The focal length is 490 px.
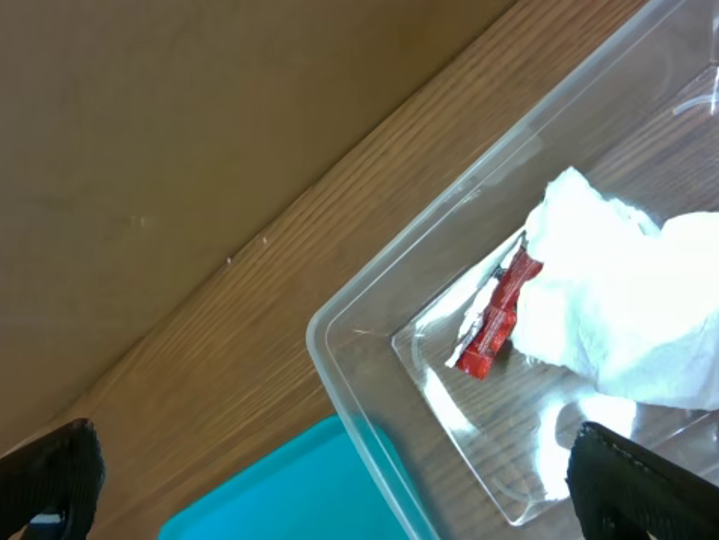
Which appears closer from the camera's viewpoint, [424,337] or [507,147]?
[507,147]

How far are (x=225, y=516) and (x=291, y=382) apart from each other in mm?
146

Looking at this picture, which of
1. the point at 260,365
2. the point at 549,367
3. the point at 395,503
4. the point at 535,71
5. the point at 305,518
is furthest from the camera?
the point at 260,365

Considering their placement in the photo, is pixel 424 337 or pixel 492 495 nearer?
pixel 492 495

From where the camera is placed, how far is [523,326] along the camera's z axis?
33.0cm

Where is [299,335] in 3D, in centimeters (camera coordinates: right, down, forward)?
(-5.6, 6.1, 45.1)

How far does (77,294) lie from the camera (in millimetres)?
442

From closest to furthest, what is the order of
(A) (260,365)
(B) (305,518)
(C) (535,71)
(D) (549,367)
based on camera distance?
1. (D) (549,367)
2. (C) (535,71)
3. (B) (305,518)
4. (A) (260,365)

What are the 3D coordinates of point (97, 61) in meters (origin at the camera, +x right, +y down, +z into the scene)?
(-0.154, -0.123, 0.277)

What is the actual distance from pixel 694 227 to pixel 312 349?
231mm

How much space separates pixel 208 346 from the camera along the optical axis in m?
0.509

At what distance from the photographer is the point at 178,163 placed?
14.66 inches

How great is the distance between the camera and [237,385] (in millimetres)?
479

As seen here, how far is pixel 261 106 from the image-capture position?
36.5 cm

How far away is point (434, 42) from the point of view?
0.398m

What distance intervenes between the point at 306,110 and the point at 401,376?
0.741 feet

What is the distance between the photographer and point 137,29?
27.3 centimetres

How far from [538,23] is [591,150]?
0.126 metres

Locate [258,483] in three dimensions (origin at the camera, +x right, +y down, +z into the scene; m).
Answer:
(-0.093, 0.195, 0.441)

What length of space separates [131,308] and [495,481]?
1.266 feet

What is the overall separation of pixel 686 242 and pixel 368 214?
0.236m

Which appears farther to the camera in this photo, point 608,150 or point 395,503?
point 608,150

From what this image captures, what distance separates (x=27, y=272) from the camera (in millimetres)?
387
